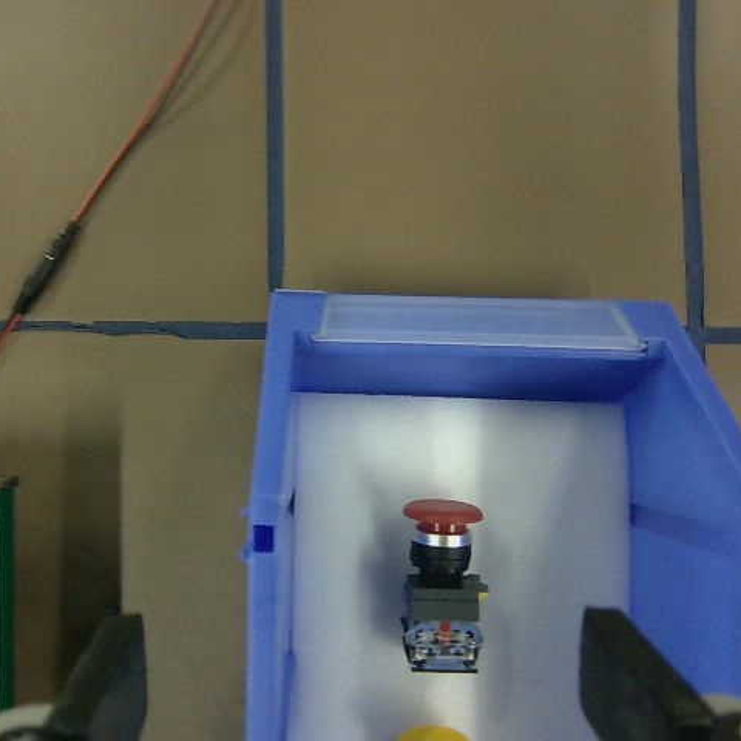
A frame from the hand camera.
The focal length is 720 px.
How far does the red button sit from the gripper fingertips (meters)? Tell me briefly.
0.190 m from the fingertips.
